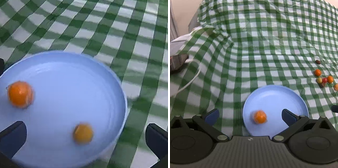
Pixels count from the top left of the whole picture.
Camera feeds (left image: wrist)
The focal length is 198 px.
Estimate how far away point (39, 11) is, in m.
0.434
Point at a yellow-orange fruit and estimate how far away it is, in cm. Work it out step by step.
Pixel: (83, 134)
Endpoints: (72, 134), (93, 134)
Size in the image = 93 - 72 = 21 px
Physical size ~ 2.7 cm
Depth = focal length * physical size / size in the image = 198 * 2.7 / 21 = 25.5 cm
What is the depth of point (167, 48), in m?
0.379
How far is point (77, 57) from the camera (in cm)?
32.8
